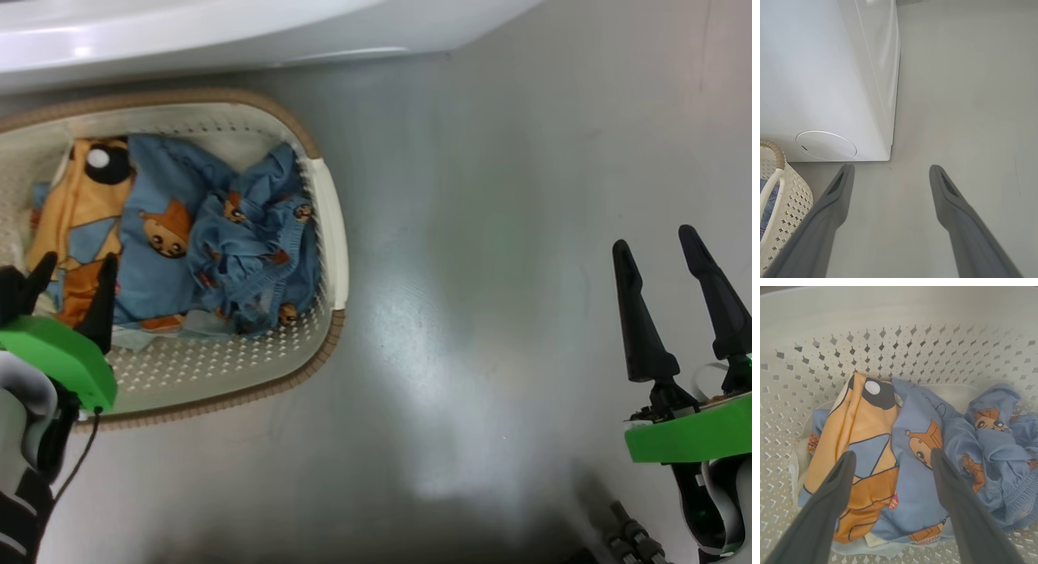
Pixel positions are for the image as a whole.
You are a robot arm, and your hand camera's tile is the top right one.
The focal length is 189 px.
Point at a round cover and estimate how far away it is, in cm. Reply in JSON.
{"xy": [825, 145], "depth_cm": 33.0}
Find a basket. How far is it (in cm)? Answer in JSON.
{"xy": [793, 189], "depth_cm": 29.0}
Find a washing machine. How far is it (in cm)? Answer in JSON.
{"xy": [793, 76], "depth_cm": 22.0}
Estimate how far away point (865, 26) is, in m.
0.23
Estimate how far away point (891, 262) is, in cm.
31.3
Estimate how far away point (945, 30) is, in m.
0.60
